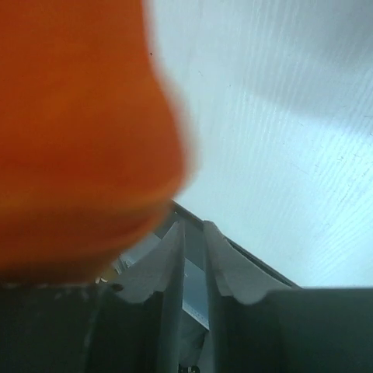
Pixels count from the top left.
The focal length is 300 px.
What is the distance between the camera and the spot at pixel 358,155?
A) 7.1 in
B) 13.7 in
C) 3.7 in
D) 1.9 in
A
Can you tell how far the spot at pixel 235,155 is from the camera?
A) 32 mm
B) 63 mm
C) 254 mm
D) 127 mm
C
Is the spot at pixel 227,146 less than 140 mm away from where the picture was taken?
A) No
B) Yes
A
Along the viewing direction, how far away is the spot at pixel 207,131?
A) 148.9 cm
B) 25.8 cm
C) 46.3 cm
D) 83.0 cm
B
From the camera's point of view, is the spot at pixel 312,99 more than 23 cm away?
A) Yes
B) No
B
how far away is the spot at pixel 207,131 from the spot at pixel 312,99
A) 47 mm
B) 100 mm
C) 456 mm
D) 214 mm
B
